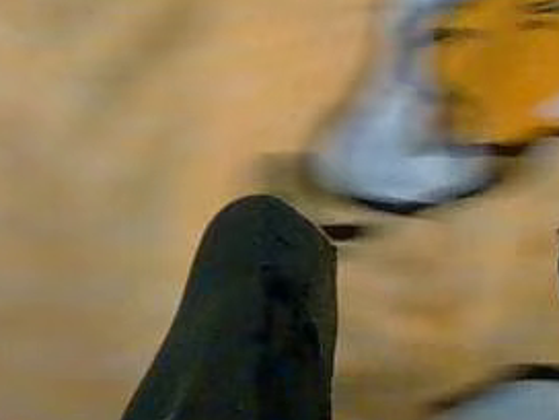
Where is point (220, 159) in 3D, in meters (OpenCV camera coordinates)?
(-0.020, -0.018, 0.304)

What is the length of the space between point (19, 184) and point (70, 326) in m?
0.050

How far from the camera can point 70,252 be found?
285 mm

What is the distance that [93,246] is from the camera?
0.936 feet

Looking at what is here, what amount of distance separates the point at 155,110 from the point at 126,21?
0.047 metres

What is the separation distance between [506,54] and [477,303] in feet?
0.387

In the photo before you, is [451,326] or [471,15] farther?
[471,15]

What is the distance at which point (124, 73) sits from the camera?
31.9 centimetres

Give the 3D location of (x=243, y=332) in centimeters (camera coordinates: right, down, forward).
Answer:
(-0.3, 1.0, 7.3)

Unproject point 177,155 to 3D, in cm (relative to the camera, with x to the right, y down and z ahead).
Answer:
(-3.5, -1.9, 30.3)

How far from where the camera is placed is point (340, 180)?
0.990ft

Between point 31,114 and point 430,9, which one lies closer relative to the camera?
point 31,114

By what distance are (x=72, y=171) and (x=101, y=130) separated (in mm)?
19

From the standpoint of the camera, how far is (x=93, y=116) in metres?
0.301

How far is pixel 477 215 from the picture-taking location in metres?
0.302

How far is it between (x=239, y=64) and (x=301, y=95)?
0.030 m

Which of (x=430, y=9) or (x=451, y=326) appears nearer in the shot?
(x=451, y=326)

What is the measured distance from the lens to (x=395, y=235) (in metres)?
0.296

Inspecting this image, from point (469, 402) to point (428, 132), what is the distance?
101 millimetres

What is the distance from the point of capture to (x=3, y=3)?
1.028 feet

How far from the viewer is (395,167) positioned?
1.007 feet
